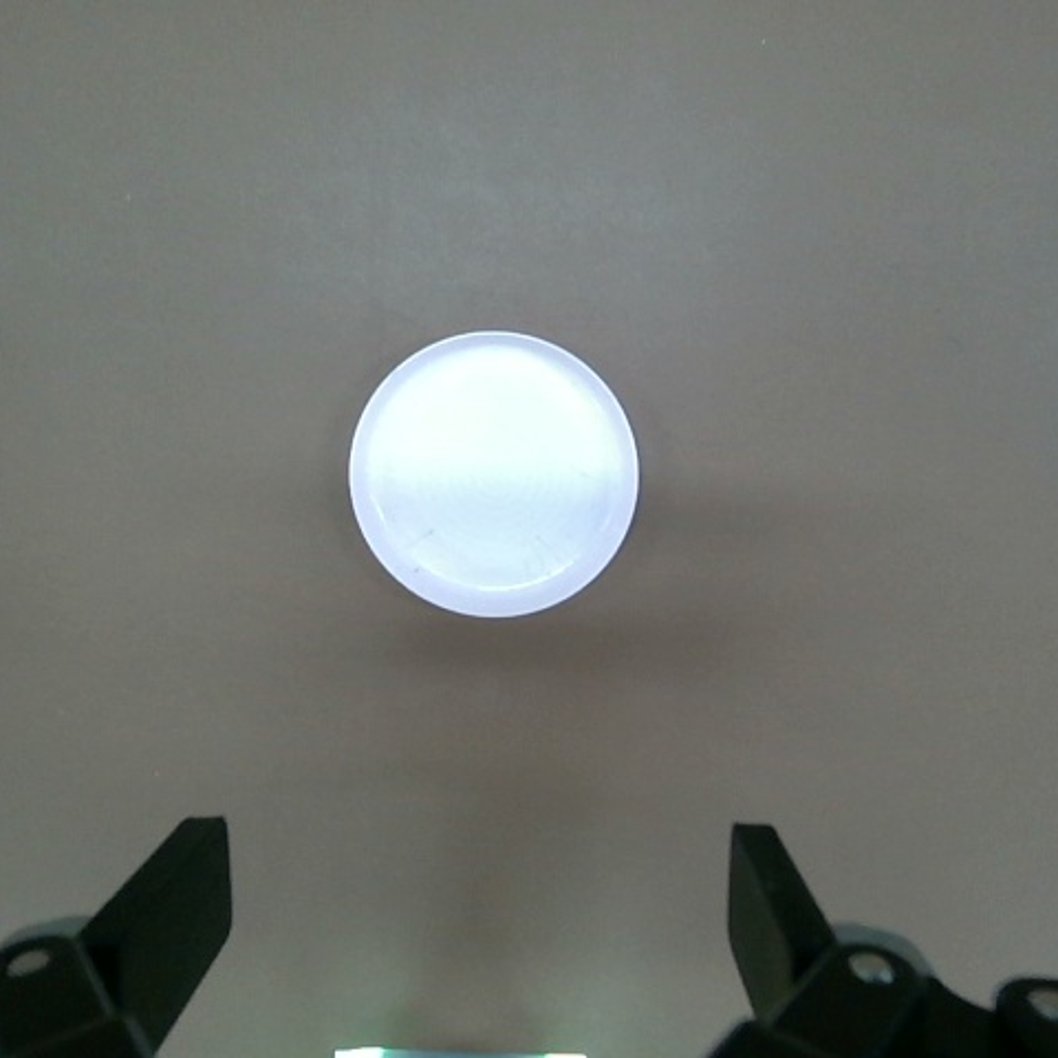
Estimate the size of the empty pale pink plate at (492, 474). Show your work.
Physical span ≈ 18.3 cm
Edges: (349, 474), (638, 474)
Span in pixels = 638 - 349 = 289 px
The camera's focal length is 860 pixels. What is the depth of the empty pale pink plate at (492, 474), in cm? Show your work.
Distance = focal length · physical span / span in pixels = 860 · 18.3 / 289 = 54.5 cm
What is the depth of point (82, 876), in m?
0.61
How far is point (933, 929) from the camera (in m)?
0.63
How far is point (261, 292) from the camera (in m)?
0.53
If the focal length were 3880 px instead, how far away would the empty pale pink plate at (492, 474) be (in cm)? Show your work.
Distance = focal length · physical span / span in pixels = 3880 · 18.3 / 289 = 245.7 cm
